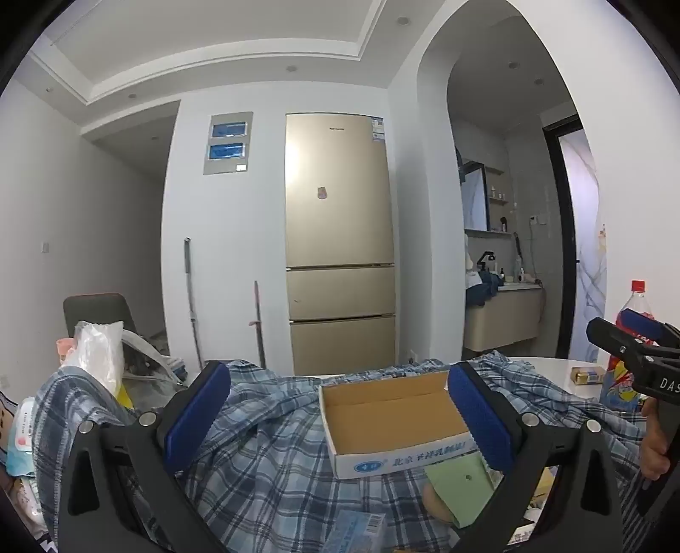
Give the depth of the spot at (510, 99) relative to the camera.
about 1.37 m

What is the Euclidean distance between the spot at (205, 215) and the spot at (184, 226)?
about 0.18 m

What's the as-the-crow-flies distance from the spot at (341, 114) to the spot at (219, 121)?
about 1.02 m

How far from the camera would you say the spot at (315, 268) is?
about 1.22 m

